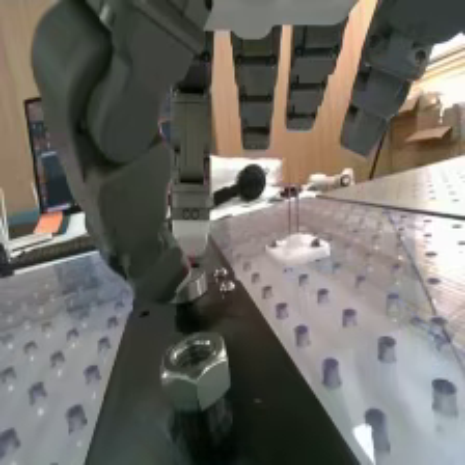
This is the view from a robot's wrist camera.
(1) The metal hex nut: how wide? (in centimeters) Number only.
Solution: 2
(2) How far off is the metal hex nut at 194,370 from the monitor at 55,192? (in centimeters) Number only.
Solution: 110
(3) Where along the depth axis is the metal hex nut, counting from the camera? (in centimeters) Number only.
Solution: 7
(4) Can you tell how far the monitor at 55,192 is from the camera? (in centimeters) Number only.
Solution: 97
